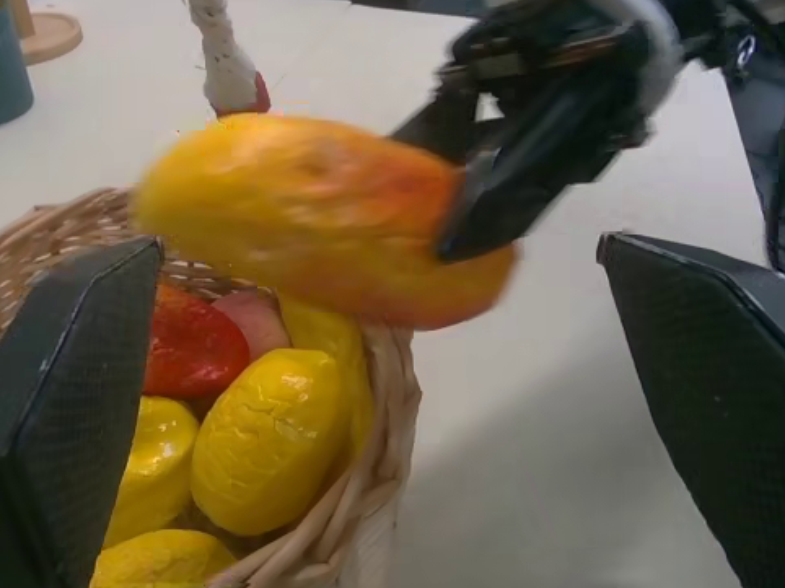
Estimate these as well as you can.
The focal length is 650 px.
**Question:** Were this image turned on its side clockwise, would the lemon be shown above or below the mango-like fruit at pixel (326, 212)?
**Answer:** above

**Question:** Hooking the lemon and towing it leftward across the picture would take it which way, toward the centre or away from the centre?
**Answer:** away from the centre

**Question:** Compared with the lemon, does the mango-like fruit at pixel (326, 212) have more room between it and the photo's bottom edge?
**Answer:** yes

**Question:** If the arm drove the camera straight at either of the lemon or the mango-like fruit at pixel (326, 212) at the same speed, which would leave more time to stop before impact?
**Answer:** the lemon

